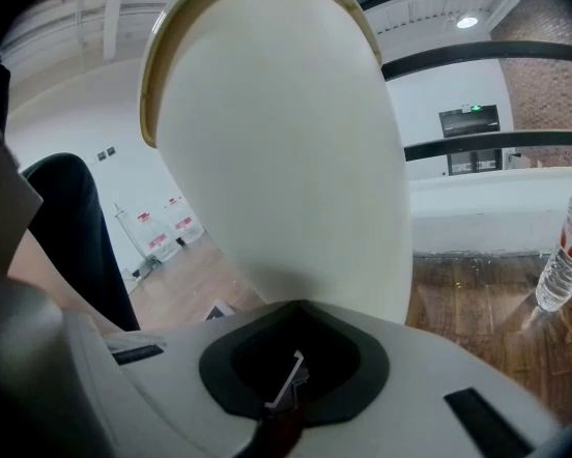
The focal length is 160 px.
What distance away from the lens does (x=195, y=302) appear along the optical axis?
0.668m

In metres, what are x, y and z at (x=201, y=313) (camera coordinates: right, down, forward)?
(-0.355, 0.352, 0.581)

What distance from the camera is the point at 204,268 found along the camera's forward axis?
933 millimetres

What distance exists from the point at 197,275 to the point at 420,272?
3.636 ft

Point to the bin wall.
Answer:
(281, 145)

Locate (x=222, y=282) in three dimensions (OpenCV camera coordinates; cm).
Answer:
(-30.5, 25.5, 71.4)

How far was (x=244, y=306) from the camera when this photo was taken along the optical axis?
53.1 centimetres

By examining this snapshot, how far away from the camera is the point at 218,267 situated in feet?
2.837

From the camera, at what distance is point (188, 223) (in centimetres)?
176.7

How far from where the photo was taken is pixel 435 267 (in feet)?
1.151

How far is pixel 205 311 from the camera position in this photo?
1.920ft

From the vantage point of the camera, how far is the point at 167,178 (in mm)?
1700
